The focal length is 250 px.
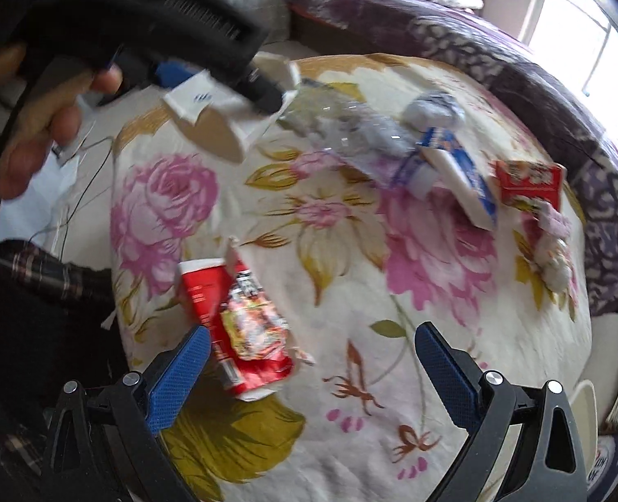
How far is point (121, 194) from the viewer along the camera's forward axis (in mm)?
227

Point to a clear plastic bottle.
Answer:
(355,132)

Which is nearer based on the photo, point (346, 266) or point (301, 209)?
point (346, 266)

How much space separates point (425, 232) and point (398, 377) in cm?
12.2

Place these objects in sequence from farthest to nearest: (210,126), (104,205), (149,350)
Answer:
(104,205) > (149,350) > (210,126)

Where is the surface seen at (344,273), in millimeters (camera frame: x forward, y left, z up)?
(187, -27, -17)

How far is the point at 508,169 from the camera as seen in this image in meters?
0.188

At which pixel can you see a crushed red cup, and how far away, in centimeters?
(241,316), 13.1 centimeters

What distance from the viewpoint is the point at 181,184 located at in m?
0.227

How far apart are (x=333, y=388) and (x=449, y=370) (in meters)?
0.100

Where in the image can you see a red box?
(527, 181)

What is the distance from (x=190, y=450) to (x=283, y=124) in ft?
1.066

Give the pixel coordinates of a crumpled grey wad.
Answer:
[433,106]

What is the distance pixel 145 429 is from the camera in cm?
4.2

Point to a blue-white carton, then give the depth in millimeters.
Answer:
(462, 173), 171 millimeters

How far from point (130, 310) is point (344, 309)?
7.05 inches

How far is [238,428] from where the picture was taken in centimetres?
13.9

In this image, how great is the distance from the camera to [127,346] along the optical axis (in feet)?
0.525

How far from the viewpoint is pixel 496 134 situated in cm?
25.7

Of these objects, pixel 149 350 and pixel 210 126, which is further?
pixel 149 350

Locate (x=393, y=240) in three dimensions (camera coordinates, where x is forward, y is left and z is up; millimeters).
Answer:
(198, -69, 9)

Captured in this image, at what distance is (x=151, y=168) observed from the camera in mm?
241
